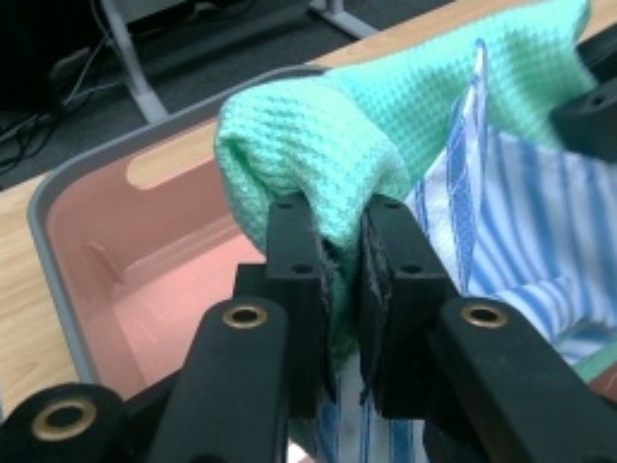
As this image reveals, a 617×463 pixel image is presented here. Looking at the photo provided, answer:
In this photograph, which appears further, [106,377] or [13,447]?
[106,377]

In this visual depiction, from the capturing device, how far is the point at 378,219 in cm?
9.7

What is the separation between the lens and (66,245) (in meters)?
0.278

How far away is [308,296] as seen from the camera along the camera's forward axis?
0.082 meters

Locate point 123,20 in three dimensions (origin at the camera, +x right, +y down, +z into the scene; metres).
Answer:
(-0.563, -0.642, 1.585)

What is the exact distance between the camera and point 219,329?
2.83 inches

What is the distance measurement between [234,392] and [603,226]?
4.30 inches

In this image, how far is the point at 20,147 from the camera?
5.460ft

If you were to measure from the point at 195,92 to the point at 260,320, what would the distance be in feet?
5.881

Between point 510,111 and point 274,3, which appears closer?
point 510,111

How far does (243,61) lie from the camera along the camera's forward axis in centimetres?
185.9

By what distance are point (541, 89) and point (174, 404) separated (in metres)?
0.115

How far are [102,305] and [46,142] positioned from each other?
1601 millimetres

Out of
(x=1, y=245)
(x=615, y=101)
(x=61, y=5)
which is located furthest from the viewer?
(x=61, y=5)

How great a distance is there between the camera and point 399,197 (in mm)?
117

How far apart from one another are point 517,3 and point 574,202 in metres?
0.487

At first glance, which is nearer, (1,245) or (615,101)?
(615,101)

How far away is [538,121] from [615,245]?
0.122ft

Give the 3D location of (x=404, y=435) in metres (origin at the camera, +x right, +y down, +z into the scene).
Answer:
(0.018, 0.037, 0.095)

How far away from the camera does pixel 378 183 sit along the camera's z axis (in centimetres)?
10.9

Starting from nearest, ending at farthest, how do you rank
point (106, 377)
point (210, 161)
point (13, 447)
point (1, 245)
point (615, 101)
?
point (13, 447) < point (615, 101) < point (106, 377) < point (210, 161) < point (1, 245)

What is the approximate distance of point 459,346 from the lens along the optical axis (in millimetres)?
69

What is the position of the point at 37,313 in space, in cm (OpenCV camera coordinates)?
(-17.4, 5.3, 32.9)
